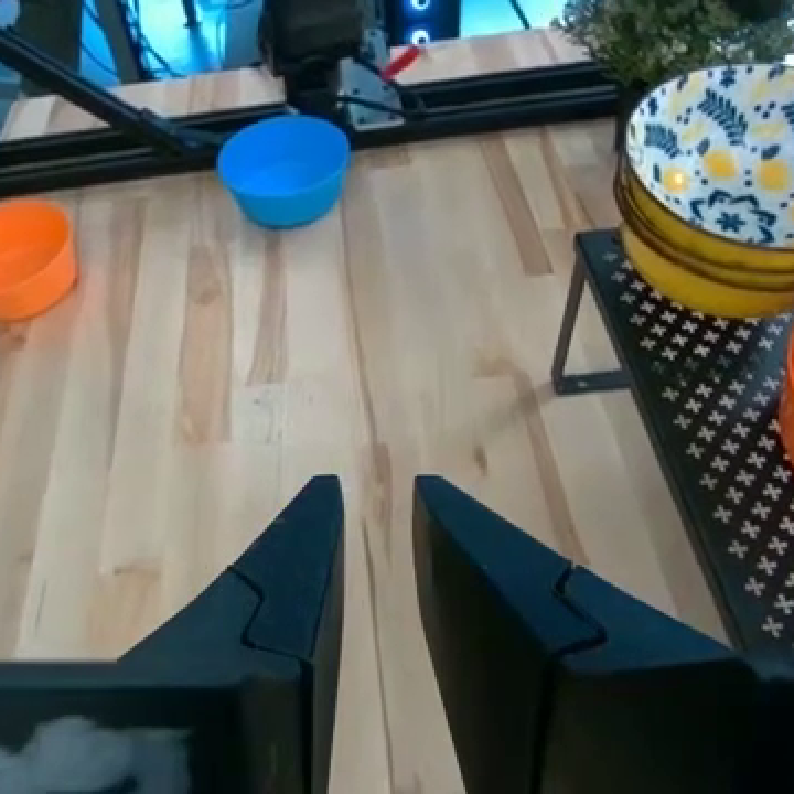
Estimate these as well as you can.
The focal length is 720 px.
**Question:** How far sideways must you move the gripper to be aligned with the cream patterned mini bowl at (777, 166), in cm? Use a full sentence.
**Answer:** The off-center distance of the cream patterned mini bowl at (777, 166) from the gripper centerline is 21.4 centimetres to the right.

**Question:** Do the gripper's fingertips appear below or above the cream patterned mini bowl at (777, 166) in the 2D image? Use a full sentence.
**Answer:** The gripper's fingertips appear below the cream patterned mini bowl at (777, 166) in the 2D image.

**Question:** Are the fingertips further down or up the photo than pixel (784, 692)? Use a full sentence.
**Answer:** The fingertips are further up in the photo.

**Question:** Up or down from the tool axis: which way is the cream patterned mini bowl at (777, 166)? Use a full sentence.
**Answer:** To aim directly at the cream patterned mini bowl at (777, 166), the end effector must shift, in its own frame, up.

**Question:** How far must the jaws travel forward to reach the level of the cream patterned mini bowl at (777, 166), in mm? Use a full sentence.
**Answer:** Counting only the direction the gripper points, the cream patterned mini bowl at (777, 166) is ahead of the jaw tips by 276 millimetres.

